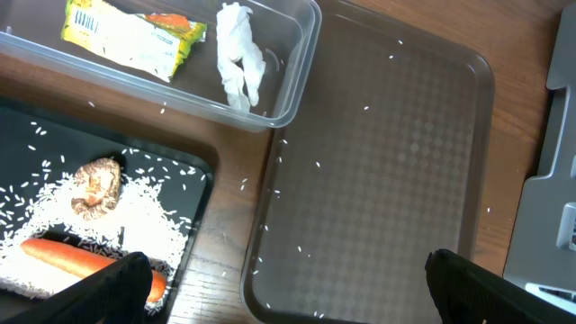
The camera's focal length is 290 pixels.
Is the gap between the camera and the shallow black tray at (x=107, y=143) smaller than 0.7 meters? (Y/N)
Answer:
Y
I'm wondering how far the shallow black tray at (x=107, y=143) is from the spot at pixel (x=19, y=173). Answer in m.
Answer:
about 0.086 meters
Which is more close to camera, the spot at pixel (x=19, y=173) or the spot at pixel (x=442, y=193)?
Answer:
the spot at pixel (x=19, y=173)
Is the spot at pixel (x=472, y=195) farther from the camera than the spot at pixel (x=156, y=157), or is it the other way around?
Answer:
the spot at pixel (x=472, y=195)
